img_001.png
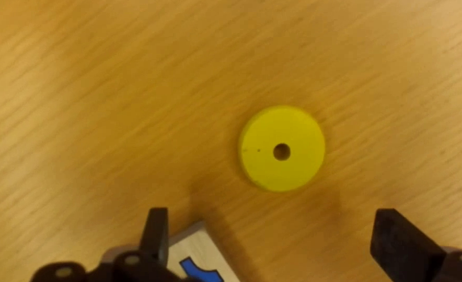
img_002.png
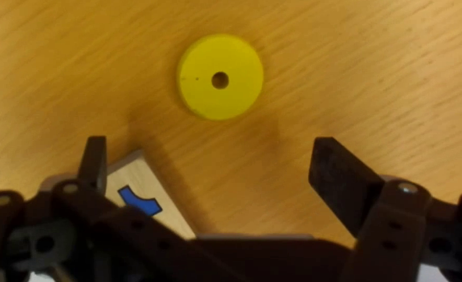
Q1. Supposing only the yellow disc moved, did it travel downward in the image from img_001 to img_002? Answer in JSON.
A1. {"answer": "no"}

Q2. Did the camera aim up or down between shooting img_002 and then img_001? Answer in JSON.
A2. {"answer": "up"}

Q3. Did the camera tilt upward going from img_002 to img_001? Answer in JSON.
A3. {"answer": "yes"}

